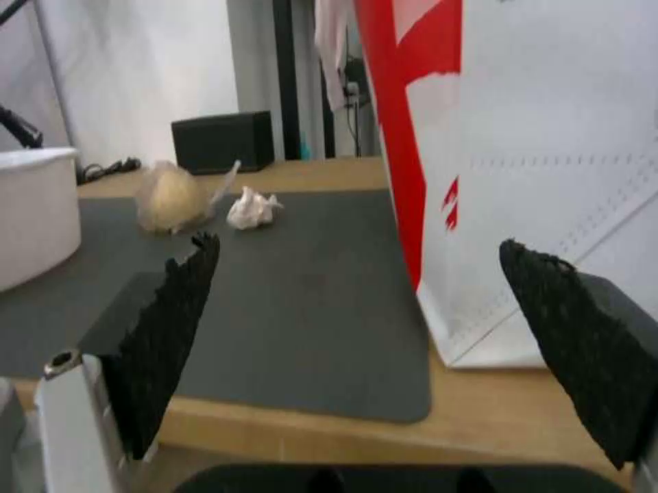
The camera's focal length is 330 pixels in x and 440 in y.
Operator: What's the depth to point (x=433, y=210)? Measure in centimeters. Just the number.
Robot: 19.8
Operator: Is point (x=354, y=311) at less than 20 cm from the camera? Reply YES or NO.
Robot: NO
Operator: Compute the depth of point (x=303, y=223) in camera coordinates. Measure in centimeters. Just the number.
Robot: 45.6
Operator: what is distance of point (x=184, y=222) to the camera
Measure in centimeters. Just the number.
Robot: 45.2
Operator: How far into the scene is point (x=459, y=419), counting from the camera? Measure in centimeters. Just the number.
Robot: 18.1
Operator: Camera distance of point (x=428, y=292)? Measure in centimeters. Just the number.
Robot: 21.3
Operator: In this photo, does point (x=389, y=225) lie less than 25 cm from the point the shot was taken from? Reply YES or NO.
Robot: NO
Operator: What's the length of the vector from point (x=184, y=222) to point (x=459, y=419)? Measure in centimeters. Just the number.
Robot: 39.3
